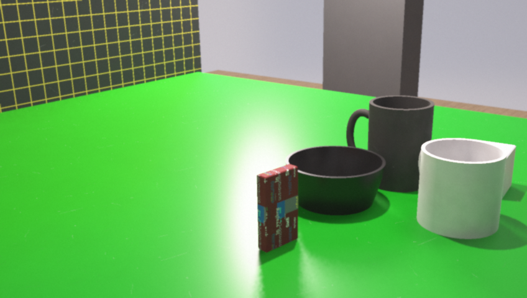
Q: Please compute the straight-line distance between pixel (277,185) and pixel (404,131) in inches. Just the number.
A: 7.9
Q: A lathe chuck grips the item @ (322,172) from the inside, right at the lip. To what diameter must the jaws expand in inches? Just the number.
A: 4.2
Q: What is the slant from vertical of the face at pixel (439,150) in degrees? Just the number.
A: 0
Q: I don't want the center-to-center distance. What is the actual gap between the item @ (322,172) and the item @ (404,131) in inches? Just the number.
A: 0.3
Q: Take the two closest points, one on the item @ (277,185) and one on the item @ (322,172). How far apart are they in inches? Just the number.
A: 1.9
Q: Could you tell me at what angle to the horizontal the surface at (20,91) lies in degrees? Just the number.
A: 90
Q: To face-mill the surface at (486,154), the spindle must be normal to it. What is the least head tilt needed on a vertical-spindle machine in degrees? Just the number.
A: 90
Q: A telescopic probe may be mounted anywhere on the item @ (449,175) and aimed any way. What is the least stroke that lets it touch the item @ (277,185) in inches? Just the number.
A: 5.2
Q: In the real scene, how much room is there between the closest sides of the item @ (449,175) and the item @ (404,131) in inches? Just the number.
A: 0.4
